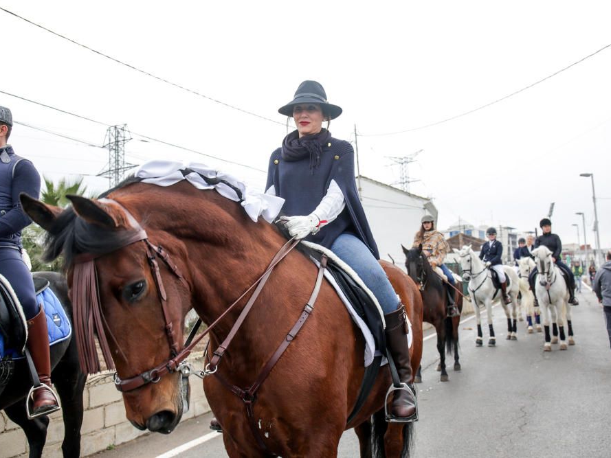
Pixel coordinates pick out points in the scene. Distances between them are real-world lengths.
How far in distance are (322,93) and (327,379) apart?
194 cm

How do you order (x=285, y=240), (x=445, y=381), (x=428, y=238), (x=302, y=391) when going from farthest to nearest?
(x=428, y=238) → (x=445, y=381) → (x=285, y=240) → (x=302, y=391)

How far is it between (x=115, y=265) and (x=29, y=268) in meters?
2.48

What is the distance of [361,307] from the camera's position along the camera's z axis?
9.28 feet

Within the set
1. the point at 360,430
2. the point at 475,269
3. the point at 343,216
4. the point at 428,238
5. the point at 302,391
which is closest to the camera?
the point at 302,391

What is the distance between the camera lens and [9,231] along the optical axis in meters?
3.34

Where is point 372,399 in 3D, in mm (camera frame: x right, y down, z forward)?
(448, 1145, 3094)

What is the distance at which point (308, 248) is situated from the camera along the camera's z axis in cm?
279

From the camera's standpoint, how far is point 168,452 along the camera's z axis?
4.99m

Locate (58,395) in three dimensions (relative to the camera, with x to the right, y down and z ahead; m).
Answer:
(-2.34, 1.58, 4.41)

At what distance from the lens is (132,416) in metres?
1.77

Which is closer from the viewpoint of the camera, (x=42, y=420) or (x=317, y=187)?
(x=317, y=187)

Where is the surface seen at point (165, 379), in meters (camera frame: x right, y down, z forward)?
(-0.54, 0.58, 1.80)

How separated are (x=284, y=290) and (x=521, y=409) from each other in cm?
519

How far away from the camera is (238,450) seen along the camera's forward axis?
2.45 m

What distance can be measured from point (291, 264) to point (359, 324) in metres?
0.57

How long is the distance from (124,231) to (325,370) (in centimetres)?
117

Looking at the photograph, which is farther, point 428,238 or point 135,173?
point 428,238

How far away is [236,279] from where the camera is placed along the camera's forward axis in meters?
2.21

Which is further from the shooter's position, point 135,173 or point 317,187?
point 317,187

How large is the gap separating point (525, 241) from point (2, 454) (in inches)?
623

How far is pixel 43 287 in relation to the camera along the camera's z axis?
3.91m

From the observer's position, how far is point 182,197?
2.15 m
